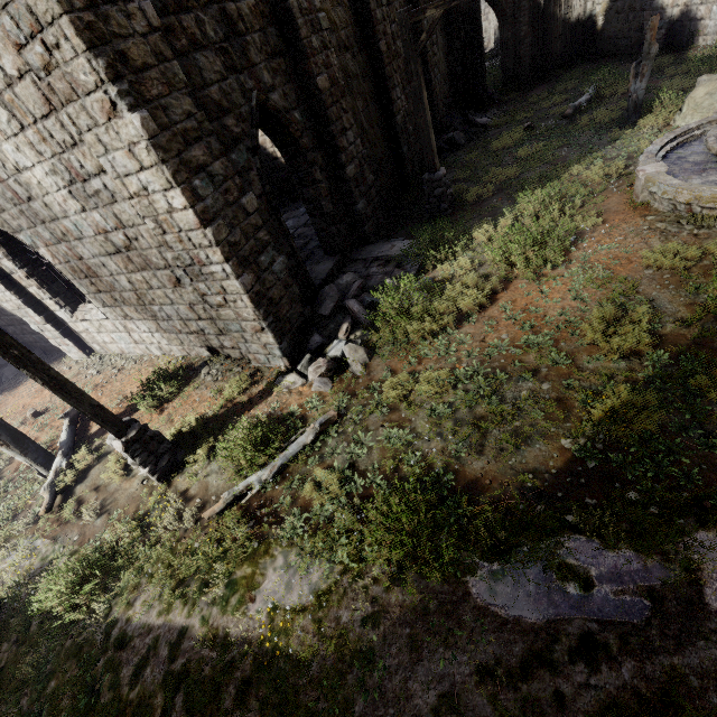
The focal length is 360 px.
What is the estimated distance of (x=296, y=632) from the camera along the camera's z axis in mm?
4266

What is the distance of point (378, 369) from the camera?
22.9ft

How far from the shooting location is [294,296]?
25.8ft

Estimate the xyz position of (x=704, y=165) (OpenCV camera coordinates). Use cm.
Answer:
(692, -387, 718)

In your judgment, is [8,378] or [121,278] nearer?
[121,278]

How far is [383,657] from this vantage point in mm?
3834

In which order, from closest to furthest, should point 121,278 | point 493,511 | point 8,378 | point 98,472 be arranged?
point 493,511 < point 98,472 < point 121,278 < point 8,378

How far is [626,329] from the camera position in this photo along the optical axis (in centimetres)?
537

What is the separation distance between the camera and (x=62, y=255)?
8844 millimetres

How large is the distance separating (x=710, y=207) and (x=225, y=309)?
9.24 m

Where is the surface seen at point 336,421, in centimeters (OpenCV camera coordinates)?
(-39, 113, 643)

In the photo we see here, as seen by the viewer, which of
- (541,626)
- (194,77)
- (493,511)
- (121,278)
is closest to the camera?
(541,626)

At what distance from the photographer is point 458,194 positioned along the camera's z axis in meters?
11.5

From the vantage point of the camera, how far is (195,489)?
6.57 metres

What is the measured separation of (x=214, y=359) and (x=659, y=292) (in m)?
9.44

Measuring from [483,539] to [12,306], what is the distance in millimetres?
15014

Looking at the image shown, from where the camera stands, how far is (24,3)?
13.8 ft

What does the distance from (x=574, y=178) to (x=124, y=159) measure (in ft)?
34.0

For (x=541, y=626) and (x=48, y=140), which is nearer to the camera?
(x=541, y=626)

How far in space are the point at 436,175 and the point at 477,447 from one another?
27.2 ft

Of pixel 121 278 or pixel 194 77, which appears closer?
pixel 194 77

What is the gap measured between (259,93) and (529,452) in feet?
26.7

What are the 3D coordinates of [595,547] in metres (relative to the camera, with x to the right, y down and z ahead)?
(2.51, 2.00, 3.79)
